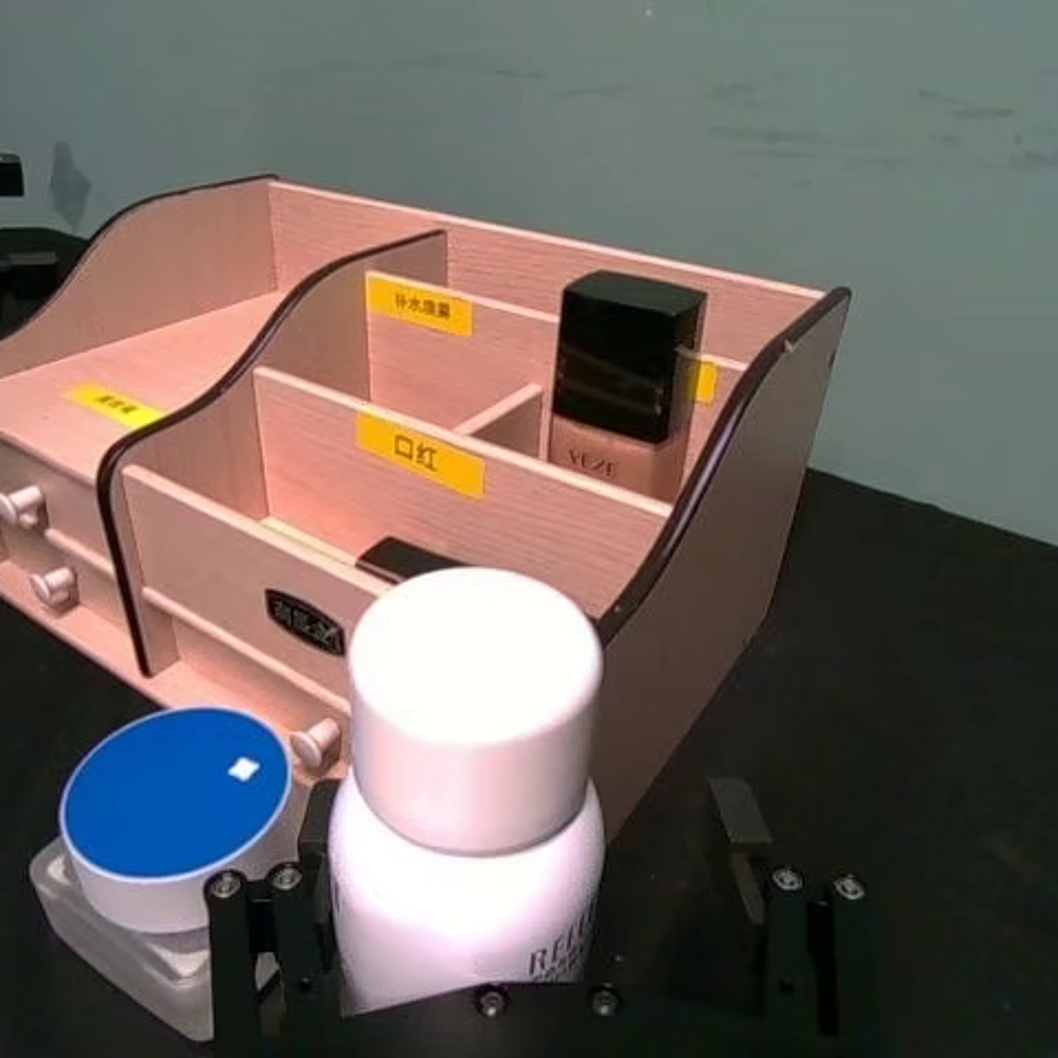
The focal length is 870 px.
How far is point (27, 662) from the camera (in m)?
0.32
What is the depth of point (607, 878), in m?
0.25
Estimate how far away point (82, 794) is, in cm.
20.5
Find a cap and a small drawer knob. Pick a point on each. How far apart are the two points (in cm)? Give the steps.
Cap: pixel (624, 325), depth: about 24.4 cm
Small drawer knob: pixel (23, 508), depth: about 30.2 cm
Difference across the image: about 20.7 cm
Depth difference = 30.2 - 24.4 = 5.8 cm
Distance = sqrt(difference across the image^2 + depth difference^2) = sqrt(20.7^2 + 5.8^2) = 21.5 cm
